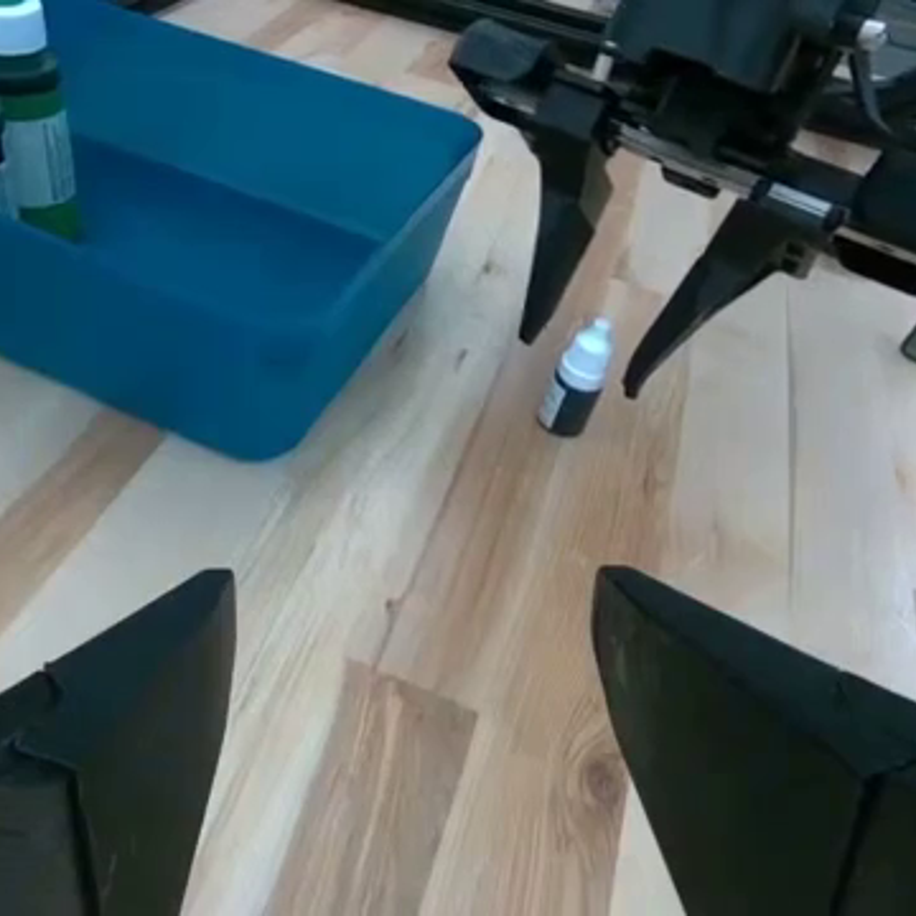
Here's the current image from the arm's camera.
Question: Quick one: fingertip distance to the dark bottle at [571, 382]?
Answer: 216 mm

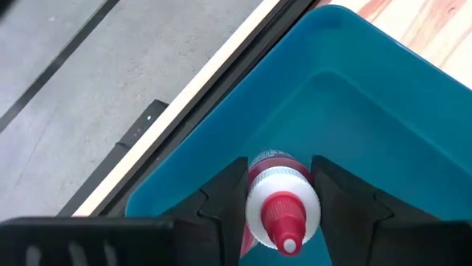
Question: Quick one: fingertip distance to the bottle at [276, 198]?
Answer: 25 mm

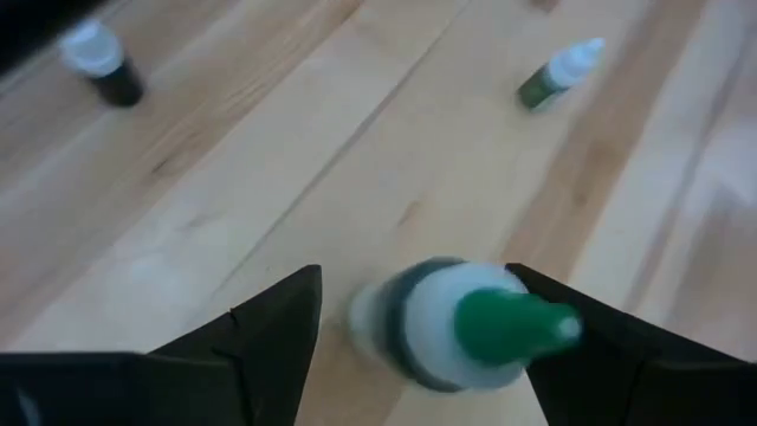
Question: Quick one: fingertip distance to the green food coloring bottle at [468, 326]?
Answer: 33 mm

